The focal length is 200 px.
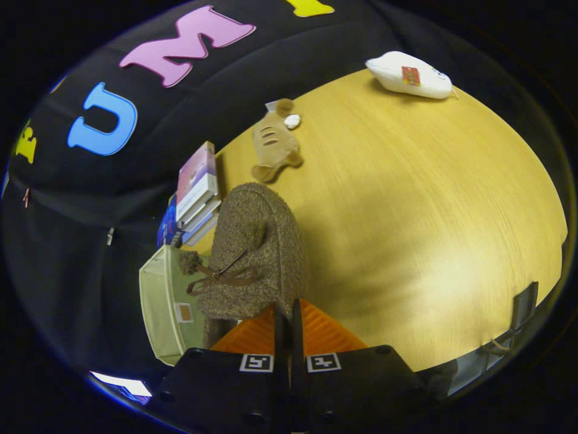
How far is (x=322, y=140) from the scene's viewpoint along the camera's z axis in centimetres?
39.1

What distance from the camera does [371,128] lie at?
1.075ft

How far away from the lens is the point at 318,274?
30.5cm

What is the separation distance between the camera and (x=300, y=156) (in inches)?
15.43

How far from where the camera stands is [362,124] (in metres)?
0.343

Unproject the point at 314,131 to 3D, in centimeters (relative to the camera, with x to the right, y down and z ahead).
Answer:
(5.8, -22.8, 41.6)

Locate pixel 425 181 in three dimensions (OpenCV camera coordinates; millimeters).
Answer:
(206, -65, 242)

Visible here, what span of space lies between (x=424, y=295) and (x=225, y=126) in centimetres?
75.8

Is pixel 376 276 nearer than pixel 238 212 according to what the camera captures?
No

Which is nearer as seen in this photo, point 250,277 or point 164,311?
point 250,277

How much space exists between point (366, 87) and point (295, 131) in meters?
0.241

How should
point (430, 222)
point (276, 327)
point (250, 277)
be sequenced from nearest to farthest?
point (276, 327)
point (250, 277)
point (430, 222)

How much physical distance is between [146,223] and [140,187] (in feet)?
1.007

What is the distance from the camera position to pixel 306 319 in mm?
103

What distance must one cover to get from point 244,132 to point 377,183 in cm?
53.1

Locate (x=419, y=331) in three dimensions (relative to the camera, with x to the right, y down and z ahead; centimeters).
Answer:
(17.6, 17.5, 17.8)

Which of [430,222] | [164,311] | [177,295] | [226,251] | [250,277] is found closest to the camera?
[250,277]

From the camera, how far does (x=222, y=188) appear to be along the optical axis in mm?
599

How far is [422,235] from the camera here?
0.226 m

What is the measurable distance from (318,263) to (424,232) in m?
0.176

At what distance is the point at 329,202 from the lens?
0.336m

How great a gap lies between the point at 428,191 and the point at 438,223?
2.25 inches

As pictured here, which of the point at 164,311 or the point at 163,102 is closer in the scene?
the point at 164,311
